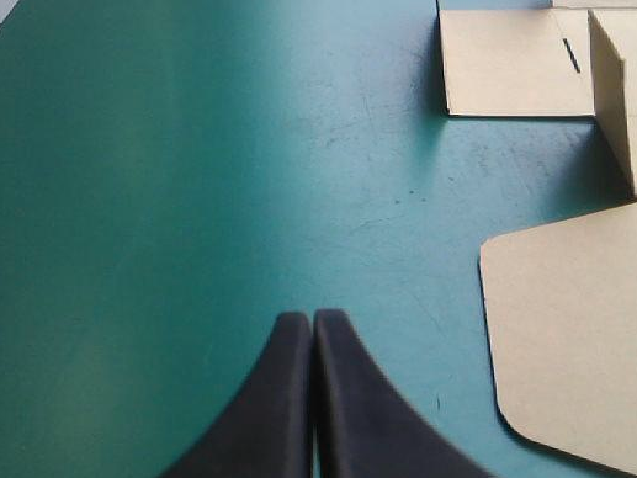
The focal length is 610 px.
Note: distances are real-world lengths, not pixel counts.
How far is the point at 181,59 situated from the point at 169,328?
292 millimetres

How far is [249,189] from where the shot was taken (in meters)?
0.402

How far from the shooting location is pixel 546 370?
0.299m

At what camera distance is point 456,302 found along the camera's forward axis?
32.9 cm

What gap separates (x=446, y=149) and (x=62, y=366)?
0.903ft

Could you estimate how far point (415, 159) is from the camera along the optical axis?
0.416m

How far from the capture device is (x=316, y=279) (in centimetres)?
34.5

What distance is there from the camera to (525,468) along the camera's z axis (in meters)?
0.268

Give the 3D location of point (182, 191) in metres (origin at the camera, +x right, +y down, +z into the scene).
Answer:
(-0.090, -0.032, 0.403)

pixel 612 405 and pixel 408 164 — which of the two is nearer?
pixel 612 405

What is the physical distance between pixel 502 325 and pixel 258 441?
26.2cm

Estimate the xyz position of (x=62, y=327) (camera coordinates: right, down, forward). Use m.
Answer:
(-0.137, 0.047, 0.329)

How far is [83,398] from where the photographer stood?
11.77 inches

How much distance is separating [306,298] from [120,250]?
0.394 feet

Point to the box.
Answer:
(588, 350)

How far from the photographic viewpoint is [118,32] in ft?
1.860

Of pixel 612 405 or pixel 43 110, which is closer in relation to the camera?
pixel 612 405
